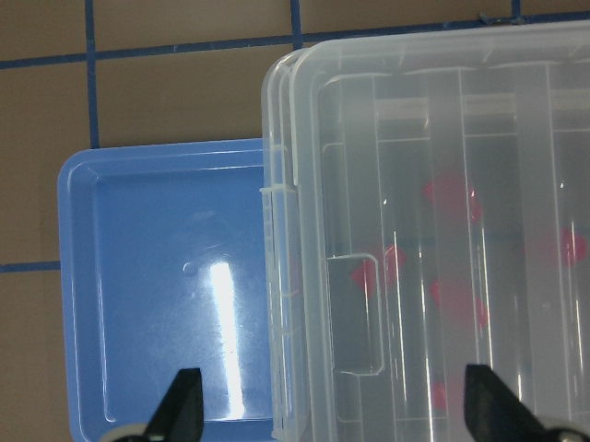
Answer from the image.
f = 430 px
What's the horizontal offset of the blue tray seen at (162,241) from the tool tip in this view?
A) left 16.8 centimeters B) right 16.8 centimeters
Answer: A
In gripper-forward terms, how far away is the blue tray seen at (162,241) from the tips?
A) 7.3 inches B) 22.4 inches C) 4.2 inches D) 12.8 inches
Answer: D
